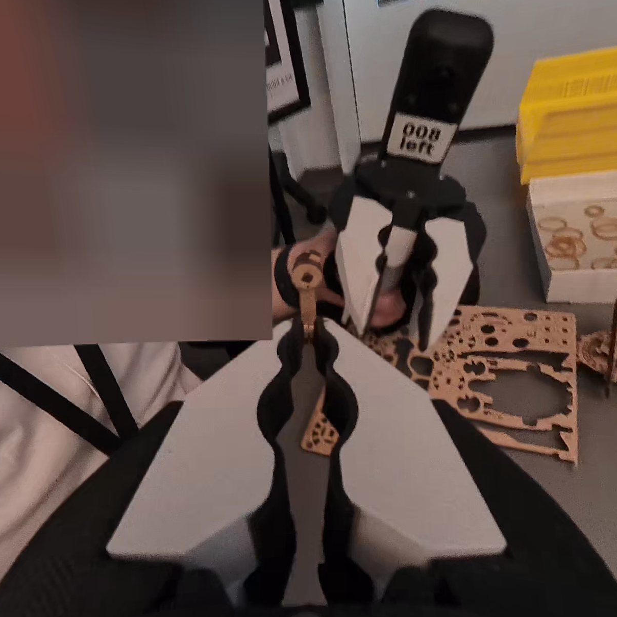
- Which is the closer of the two, point (147, 609) or point (515, 204)?
- Weighing point (147, 609) against point (515, 204) for camera distance, the nearer is point (147, 609).
- Point (541, 4) — depth?
- The z-distance from the camera to point (541, 4) is 228.1 cm.
- Give me the direct distance from point (297, 62) to point (157, 612).
- distance from point (297, 62) to point (157, 612) is roughly 100.3 cm
